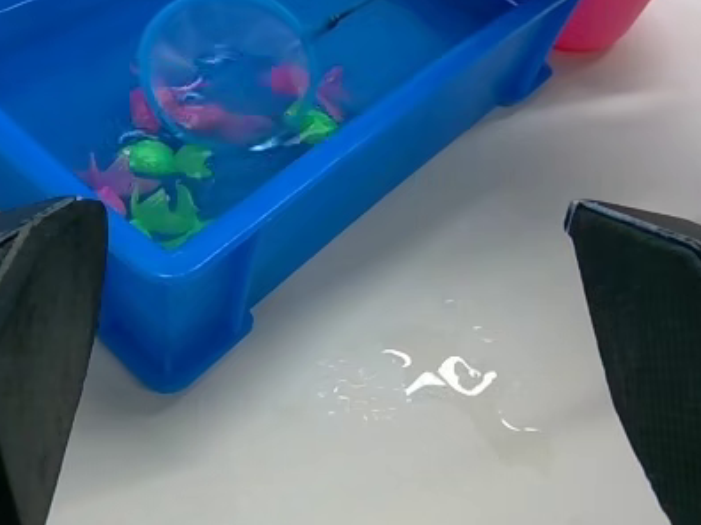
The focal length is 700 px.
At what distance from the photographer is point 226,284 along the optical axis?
0.221 m

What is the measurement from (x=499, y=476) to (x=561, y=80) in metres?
0.236

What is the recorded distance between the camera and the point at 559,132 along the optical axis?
38.2cm

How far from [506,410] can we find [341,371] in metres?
0.069

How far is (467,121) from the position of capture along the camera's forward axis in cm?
34.3

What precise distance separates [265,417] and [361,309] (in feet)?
0.206

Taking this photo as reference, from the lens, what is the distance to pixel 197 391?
257 millimetres

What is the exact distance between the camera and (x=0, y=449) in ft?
0.195

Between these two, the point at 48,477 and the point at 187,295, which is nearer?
the point at 48,477

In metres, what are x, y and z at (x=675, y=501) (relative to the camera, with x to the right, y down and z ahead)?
(0.035, 0.026, 0.078)

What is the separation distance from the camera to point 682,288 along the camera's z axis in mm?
75

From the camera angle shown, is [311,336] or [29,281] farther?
[311,336]

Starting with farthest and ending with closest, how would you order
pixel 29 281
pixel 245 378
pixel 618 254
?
pixel 245 378
pixel 618 254
pixel 29 281

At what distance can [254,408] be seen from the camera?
259mm

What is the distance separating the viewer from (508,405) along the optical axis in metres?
0.286

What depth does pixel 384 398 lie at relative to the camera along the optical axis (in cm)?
27.4

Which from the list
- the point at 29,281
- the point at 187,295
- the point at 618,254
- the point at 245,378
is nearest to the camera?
the point at 29,281

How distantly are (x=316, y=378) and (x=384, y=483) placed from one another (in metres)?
0.046

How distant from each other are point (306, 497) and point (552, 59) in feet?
0.955

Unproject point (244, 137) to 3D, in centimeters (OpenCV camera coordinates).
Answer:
(-4.5, -5.2, 28.8)

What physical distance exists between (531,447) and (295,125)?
0.163 metres

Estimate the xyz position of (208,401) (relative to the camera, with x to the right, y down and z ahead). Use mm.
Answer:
(-53, 52, 257)
